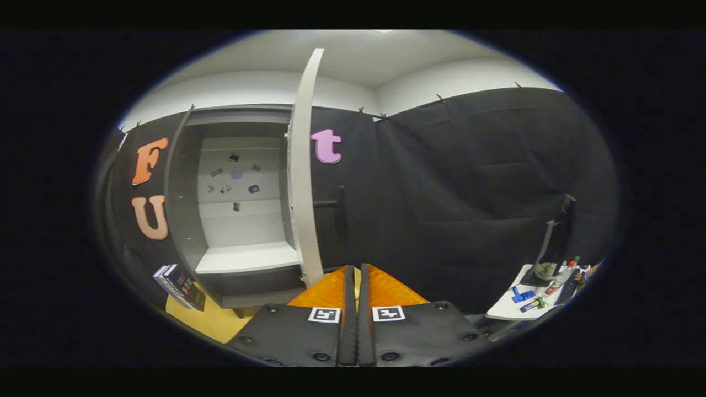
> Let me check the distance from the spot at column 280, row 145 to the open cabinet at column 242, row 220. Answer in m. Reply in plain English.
The open cabinet at column 242, row 220 lies at a distance from the spot at column 280, row 145 of about 0.446 m.
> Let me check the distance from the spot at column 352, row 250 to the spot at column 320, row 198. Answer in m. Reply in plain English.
The spot at column 320, row 198 lies at a distance from the spot at column 352, row 250 of about 0.434 m.
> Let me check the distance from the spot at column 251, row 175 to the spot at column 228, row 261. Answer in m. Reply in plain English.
The spot at column 228, row 261 lies at a distance from the spot at column 251, row 175 of about 0.450 m.
